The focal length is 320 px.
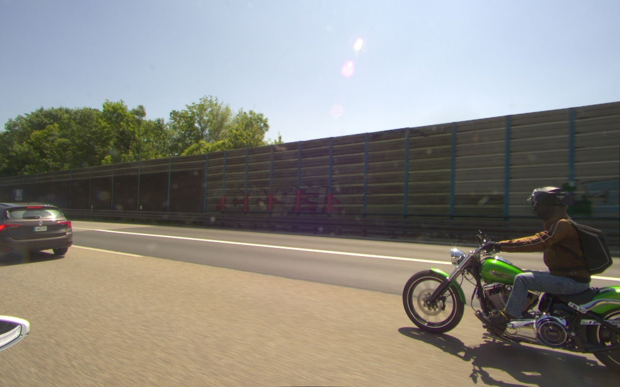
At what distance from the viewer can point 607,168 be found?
437 inches

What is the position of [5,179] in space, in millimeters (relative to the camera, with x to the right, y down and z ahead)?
(-40649, -2526, 42313)

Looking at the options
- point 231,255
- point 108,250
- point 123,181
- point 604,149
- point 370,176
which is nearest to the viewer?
point 231,255

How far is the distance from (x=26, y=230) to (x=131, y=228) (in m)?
11.6

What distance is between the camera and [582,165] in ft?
37.7

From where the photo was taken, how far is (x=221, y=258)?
8575mm

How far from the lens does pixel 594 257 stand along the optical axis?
2.89m

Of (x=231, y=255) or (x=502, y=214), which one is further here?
(x=502, y=214)

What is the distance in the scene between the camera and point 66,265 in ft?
24.6

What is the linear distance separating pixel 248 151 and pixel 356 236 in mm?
9384

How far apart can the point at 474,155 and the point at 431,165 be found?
67.3 inches

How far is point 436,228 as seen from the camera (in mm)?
12629

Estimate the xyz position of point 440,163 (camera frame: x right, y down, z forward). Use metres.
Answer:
(5.77, -1.54, 14.00)

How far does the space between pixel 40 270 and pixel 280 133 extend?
18.2 meters

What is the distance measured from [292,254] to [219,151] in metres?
18.1

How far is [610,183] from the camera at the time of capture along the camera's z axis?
1105 centimetres

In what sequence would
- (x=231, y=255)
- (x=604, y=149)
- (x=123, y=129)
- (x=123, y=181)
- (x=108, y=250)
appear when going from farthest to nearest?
(x=123, y=129), (x=123, y=181), (x=604, y=149), (x=108, y=250), (x=231, y=255)

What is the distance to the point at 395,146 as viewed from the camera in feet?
49.7

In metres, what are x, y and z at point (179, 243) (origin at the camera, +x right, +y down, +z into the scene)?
(-4.97, 1.59, 12.04)

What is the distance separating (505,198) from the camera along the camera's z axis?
12.7 metres

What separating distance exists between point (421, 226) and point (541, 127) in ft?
18.9

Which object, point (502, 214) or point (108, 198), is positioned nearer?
point (502, 214)

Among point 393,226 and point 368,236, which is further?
point 368,236
